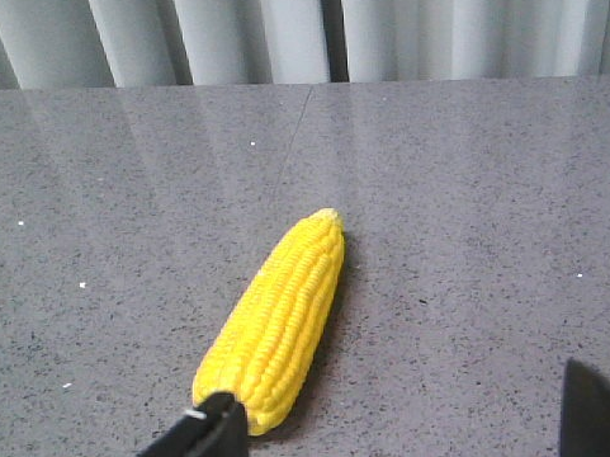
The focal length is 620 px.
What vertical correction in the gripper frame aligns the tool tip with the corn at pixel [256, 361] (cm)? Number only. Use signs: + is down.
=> 8.1
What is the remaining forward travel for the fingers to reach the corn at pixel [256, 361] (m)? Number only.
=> 0.168
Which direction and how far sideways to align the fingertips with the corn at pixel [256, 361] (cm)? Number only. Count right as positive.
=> -7.1
